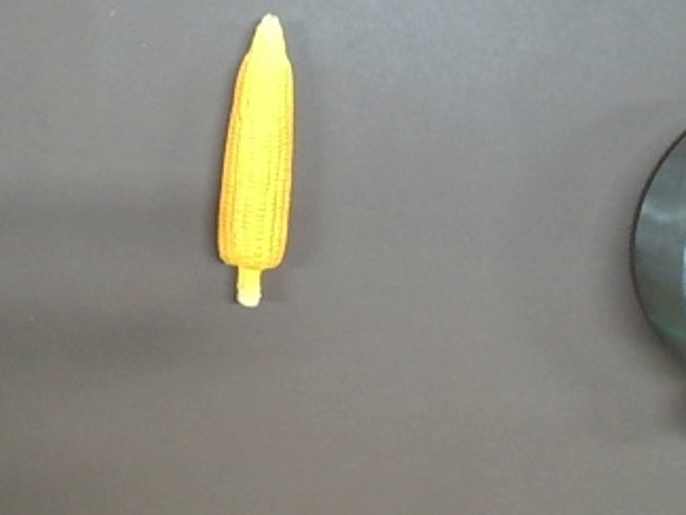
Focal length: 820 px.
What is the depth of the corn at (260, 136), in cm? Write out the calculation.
Actual span ≈ 21.2 cm
Opposite edges: (245, 304), (271, 16)
Span in pixels = √((271 - 245)² + (304 - 16)²) = 289 px
Distance from the camera = focal length · actual span / span in pixels = 820 · 21.2 / 289 = 60.2 cm
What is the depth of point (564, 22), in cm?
59.7
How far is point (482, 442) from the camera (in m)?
0.66
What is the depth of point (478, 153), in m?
0.62
